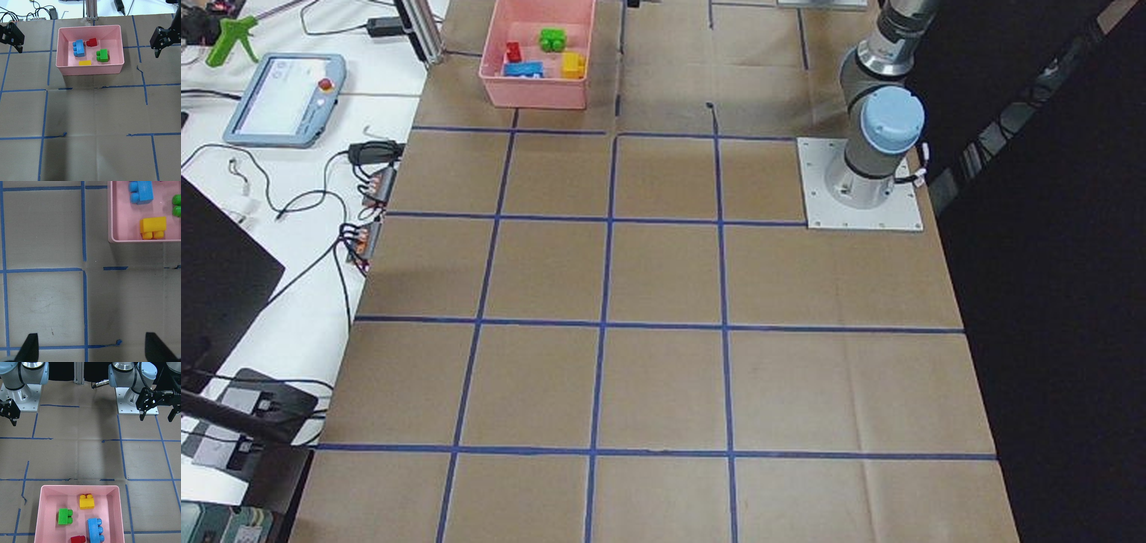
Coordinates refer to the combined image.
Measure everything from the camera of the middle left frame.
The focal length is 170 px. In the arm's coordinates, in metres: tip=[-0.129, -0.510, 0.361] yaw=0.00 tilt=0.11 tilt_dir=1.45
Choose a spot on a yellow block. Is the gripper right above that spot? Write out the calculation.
Yellow block: at (152, 227)
Going straight down, the gripper lands at: (82, 290)
Error right in the picture ≈ 0.195 m
Error up in the picture ≈ 0.175 m
Picture right, in the arm's axes = (cos(yaw), sin(yaw)) = (cos(0.00), sin(0.00)) = (1.000, 0.000)
Picture up, in the arm's axes = (-sin(yaw), cos(yaw)) = (0.000, 1.000)
Move = error right × picture right + error up × picture up = 0.195 × (1.000, 0.000) + 0.175 × (0.000, 1.000) = (0.195, 0.175) m
New position = tip + move = (-0.129, -0.510) + (0.195, 0.175) = (0.066, -0.335) m
Distance to move = √(0.195² + 0.175²) = 0.262 m
Lined up (within 0.02 m)? 0.262 ≥ 0.02, so no
